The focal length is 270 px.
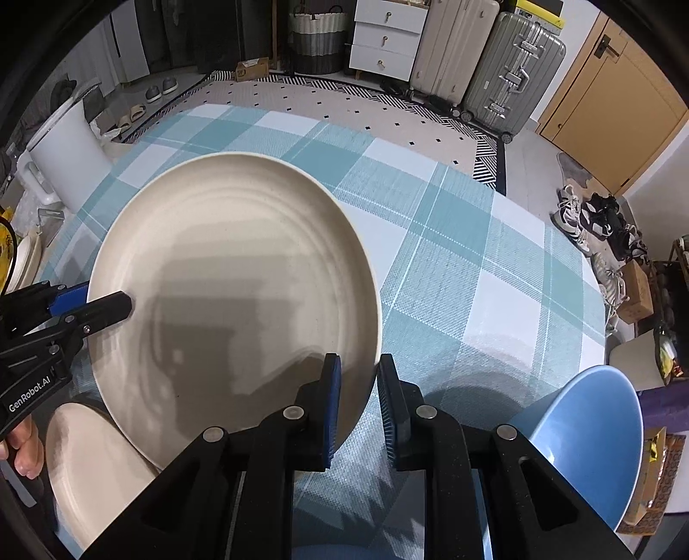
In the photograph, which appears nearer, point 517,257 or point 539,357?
point 539,357

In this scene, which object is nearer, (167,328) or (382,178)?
(167,328)

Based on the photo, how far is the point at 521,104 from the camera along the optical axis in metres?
1.077

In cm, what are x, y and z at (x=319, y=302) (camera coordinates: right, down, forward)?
(-1.9, 0.2, 13.7)

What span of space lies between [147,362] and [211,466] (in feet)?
0.385

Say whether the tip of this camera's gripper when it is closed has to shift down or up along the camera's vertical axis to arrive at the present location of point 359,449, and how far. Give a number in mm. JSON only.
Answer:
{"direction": "down", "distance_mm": 78}

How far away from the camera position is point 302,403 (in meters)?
0.080

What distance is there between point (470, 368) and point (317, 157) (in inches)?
10.87

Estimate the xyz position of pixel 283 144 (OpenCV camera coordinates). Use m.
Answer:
(-0.090, -0.193, 0.281)

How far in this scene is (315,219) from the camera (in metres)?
0.136

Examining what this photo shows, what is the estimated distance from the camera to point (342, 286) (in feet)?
0.444

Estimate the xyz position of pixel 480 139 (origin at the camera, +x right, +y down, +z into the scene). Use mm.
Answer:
(774, -982, 1284)

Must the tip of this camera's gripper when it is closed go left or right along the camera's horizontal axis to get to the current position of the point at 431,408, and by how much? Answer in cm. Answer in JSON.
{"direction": "right", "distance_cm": 2.3}

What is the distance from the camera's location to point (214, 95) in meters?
1.201

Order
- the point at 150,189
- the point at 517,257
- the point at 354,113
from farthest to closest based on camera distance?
the point at 354,113 → the point at 517,257 → the point at 150,189

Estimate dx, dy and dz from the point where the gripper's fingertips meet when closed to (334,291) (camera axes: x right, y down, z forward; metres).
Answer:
(-0.012, -0.040, 0.007)

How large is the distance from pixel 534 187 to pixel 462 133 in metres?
0.546

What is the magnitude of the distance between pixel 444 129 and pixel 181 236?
1618 millimetres

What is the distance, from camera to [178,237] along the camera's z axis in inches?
5.22

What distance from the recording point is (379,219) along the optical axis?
249 mm

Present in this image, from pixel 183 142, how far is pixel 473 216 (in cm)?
39.9

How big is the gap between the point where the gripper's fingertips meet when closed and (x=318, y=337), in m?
0.026

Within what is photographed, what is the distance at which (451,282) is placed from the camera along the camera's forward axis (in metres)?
0.236

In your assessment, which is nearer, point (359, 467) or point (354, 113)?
point (359, 467)

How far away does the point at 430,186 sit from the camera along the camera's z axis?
10.95 inches

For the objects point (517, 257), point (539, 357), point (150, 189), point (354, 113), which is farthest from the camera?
point (354, 113)

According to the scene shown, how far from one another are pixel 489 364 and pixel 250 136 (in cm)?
38.5
